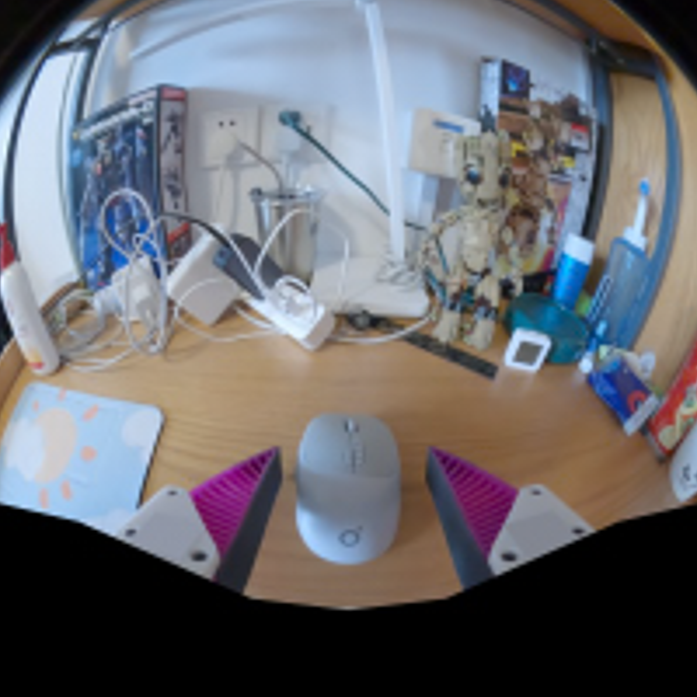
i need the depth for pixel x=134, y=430 204 mm.
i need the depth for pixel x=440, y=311 338 mm.
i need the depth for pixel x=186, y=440 210 mm.
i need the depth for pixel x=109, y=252 329 mm.
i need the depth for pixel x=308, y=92 289 mm.
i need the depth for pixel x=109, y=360 265 mm.
